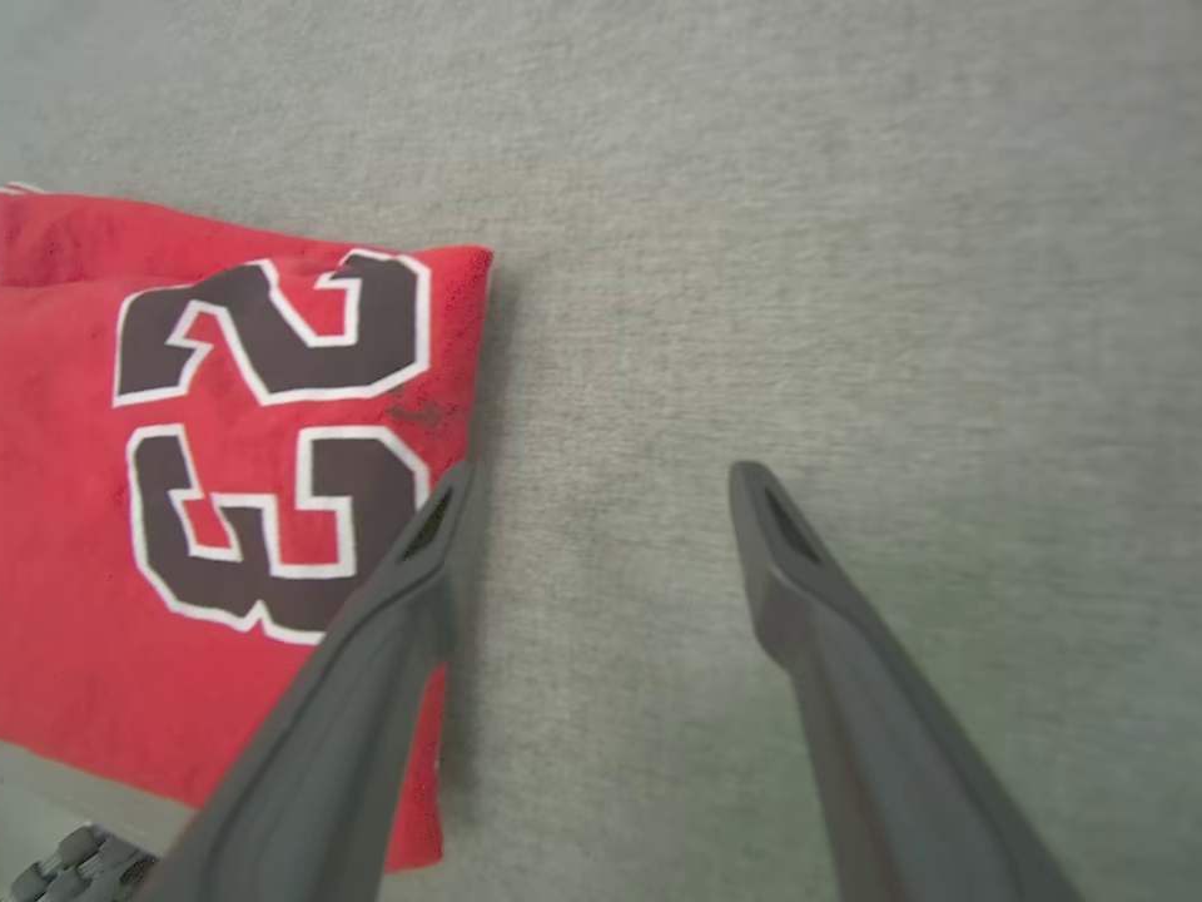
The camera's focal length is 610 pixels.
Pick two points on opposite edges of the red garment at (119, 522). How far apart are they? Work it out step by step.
Real span ~ 15.2 cm
Endpoints: (40, 753), (223, 224)
Span in pixels = sqrt((223 - 40)**2 + (753 - 224)**2) = 560 px
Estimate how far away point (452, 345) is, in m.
0.13
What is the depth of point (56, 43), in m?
0.30
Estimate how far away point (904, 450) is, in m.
0.12
